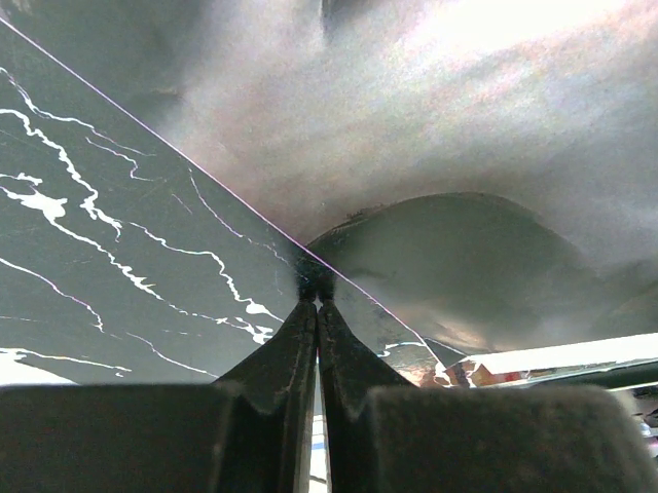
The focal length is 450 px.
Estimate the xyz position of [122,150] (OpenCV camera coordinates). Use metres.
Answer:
(-0.043, -0.020, 0.092)

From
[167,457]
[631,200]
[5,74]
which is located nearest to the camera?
[167,457]

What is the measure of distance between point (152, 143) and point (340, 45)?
0.04 meters

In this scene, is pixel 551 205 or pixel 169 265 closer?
pixel 551 205

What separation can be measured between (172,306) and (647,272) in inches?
5.65

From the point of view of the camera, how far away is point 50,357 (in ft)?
0.58

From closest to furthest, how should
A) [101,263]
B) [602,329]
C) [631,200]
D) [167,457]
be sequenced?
[167,457]
[631,200]
[101,263]
[602,329]

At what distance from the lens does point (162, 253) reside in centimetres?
12.2

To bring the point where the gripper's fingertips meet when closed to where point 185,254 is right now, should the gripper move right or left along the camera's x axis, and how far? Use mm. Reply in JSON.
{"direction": "left", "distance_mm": 35}

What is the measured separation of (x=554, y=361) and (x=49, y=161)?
18.7 cm

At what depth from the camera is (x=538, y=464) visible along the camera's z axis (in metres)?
0.03

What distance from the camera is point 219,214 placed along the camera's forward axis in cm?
10.8

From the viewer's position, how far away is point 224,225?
11.2cm

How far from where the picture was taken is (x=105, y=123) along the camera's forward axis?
0.09 meters

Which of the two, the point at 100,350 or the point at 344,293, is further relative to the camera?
the point at 100,350

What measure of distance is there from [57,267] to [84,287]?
0.01m

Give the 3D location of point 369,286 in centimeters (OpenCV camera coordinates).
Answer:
(1.2, 1.2, 13.4)

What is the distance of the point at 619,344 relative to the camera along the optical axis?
166 millimetres

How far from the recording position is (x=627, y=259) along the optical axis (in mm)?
121

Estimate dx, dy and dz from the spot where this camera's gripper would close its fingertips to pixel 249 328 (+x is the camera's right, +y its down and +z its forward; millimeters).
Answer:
(-24, 10, 9)

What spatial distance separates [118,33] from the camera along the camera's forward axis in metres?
0.07

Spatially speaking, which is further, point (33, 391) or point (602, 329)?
point (602, 329)

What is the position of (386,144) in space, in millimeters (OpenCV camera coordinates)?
(11, -20, 89)

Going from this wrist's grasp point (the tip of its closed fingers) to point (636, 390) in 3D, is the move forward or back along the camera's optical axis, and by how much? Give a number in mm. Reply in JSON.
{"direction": "forward", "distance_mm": 79}

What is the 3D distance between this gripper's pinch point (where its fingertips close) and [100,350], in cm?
9.0

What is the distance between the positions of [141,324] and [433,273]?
10.1 cm

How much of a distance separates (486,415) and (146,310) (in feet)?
0.45
